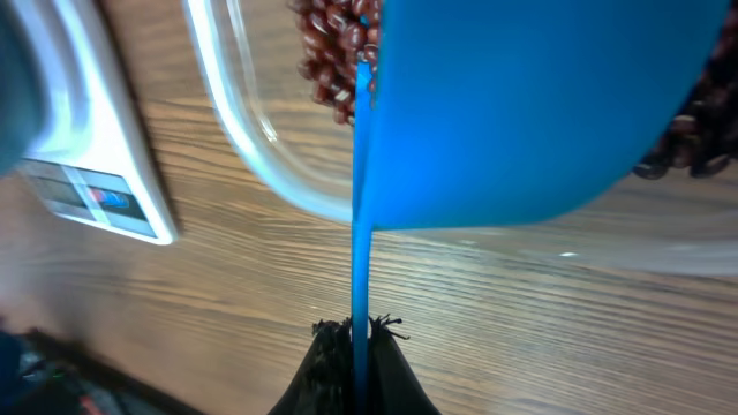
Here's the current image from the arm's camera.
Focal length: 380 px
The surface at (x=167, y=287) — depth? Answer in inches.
About 13.3 in

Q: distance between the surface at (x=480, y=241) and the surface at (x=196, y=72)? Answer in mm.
About 179 mm

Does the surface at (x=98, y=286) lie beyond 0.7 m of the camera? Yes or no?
No

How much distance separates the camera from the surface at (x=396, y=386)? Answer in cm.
About 6.2 cm

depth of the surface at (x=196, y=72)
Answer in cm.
About 20.9 cm

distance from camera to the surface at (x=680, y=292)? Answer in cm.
About 15.2 cm

